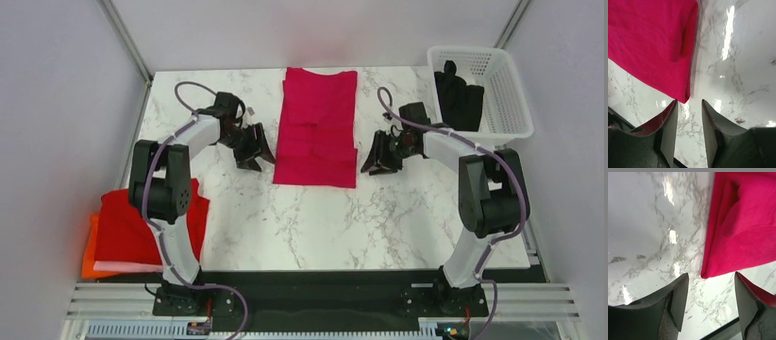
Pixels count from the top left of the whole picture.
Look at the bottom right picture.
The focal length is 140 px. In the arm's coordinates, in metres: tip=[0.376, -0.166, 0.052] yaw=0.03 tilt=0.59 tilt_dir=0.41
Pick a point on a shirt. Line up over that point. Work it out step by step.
Shirt: pixel (760, 218)
Going straight down, the gripper lands at: (693, 255)
Gap right in the picture: about 0.080 m
Gap up in the picture: about 0.040 m
Picture right, in the arm's axes = (cos(yaw), sin(yaw)) = (cos(0.03), sin(0.03)) = (1.000, 0.030)
Picture up, in the arm's axes = (-sin(yaw), cos(yaw)) = (-0.030, 1.000)
Move = gap right * picture right + gap up * picture up = 0.080 * (1.000, 0.030) + 0.040 * (-0.030, 1.000) = (0.079, 0.042) m
Goal = tip + move = (0.376, -0.166) + (0.079, 0.042) = (0.455, -0.124) m
Length of the move = sqrt(0.079^2 + 0.042^2) = 0.089 m
Already lined up (within 0.02 m)? 0.089 >= 0.02, so no
